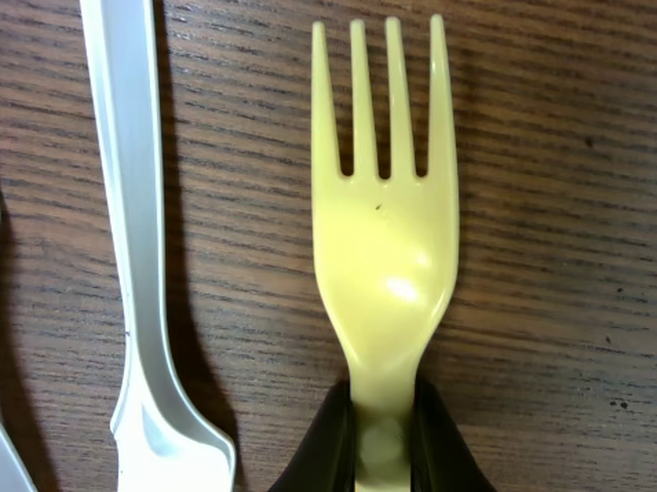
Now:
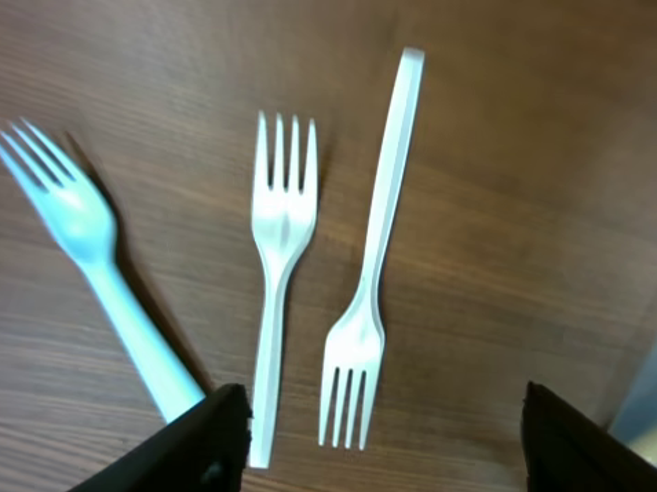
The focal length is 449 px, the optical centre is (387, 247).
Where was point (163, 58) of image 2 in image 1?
out of view
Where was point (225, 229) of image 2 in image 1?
out of view
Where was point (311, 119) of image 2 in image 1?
out of view
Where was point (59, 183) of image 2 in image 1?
out of view
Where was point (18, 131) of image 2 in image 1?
out of view
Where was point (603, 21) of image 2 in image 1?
out of view
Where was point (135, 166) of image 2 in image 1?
out of view
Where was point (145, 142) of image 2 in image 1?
out of view
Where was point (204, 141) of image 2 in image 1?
out of view
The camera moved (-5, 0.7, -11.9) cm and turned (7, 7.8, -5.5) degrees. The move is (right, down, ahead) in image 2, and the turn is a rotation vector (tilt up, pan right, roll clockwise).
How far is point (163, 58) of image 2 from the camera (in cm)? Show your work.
In image 1: out of view, so can't triangulate
Depth ≈ 17.0 cm
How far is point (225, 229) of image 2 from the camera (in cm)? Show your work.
In image 1: out of view, so can't triangulate
Depth ≈ 18.8 cm
